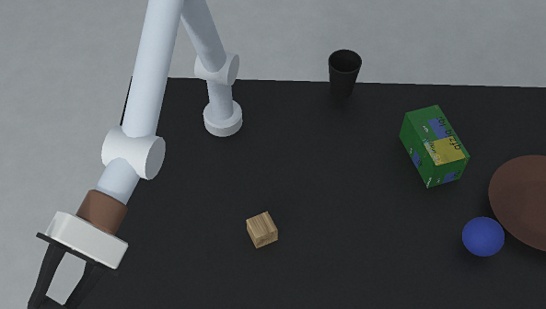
The image puts the point at (186, 288) at a depth of 39 inches.
The estimated depth of the cube at (261, 229) from the camera is 40 inches.
The z-distance from the camera to the ball at (482, 236) is 38 inches.
